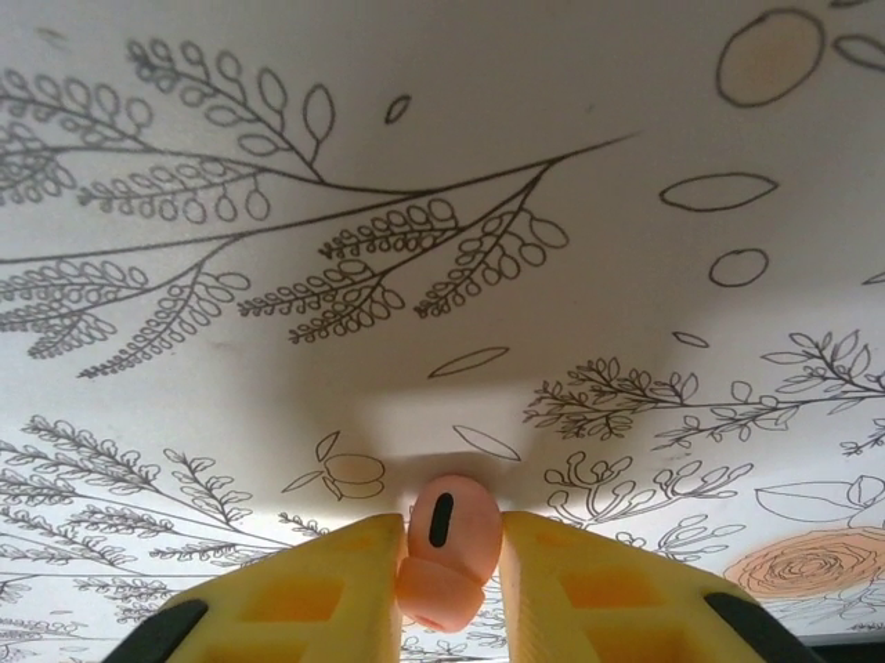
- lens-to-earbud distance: 81 millimetres
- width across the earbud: 14 millimetres
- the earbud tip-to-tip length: 22 millimetres
